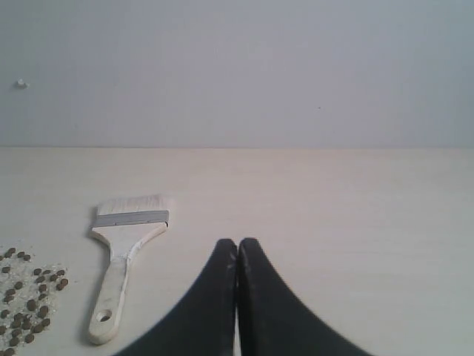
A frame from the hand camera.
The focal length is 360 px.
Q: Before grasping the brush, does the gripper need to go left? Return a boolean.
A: True
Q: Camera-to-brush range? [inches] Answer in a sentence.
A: Measured from the camera, the brush is 19.1 in away.
